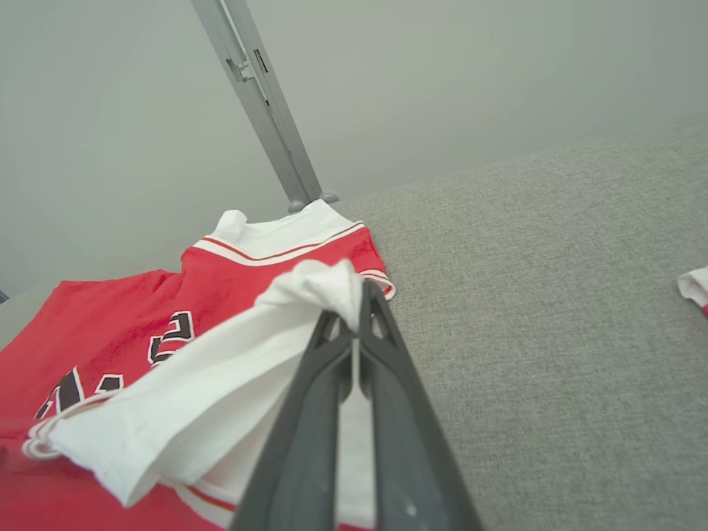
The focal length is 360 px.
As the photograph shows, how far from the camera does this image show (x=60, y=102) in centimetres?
62.6

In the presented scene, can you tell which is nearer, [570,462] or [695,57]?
[570,462]

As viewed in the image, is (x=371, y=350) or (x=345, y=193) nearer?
(x=371, y=350)

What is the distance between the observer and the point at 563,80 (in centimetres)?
54.5

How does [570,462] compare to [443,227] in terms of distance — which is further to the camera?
[443,227]

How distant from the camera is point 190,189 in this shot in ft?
2.40

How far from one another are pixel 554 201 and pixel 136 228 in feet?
2.75

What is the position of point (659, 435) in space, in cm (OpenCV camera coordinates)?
(11.8, 6.6, 13.9)

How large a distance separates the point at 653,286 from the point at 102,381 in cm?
34.7

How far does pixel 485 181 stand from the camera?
0.33m

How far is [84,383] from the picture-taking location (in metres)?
0.25

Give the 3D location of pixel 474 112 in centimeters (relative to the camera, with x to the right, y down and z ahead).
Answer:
(19.4, -24.7, 58.7)

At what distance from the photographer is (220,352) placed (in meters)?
0.12

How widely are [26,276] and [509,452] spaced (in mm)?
1242

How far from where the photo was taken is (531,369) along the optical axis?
173 mm

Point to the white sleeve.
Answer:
(312,284)

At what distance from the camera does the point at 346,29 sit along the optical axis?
0.53 m

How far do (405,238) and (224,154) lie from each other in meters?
0.52

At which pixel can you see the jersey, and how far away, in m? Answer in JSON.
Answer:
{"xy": [114, 332], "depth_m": 0.286}
